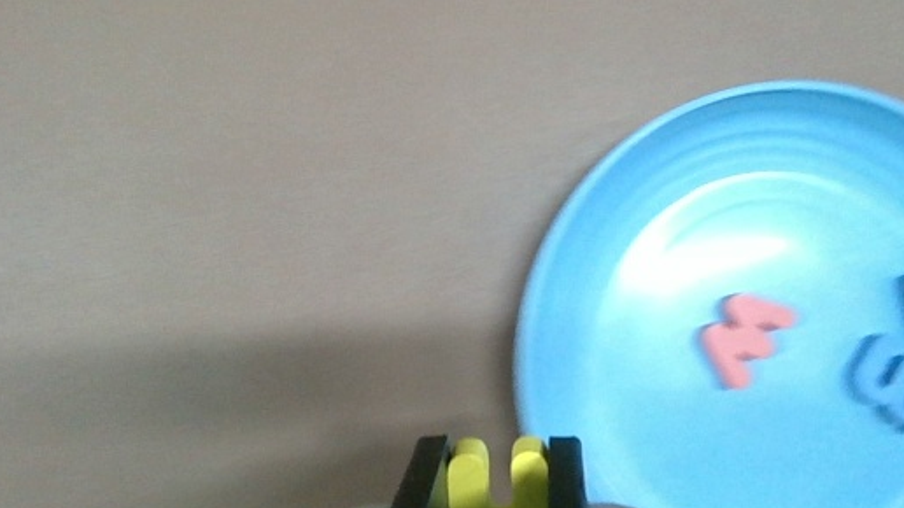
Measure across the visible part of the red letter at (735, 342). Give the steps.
Physical span ≈ 3.2 cm
Opposite edges: (715, 370), (768, 300)
Span in the image = √((768 − 715)² + (370 − 300)²) = 88 px
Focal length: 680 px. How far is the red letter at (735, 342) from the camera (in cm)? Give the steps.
Distance from the camera = focal length × physical span ÷ span in the image = 680 × 3.2 ÷ 88 = 24.7 cm
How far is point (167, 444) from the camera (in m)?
0.238
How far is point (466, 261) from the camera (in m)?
0.252
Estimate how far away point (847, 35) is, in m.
0.270
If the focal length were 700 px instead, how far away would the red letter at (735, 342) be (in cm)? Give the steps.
Distance from the camera = focal length × physical span ÷ span in the image = 700 × 3.2 ÷ 88 = 25.5 cm
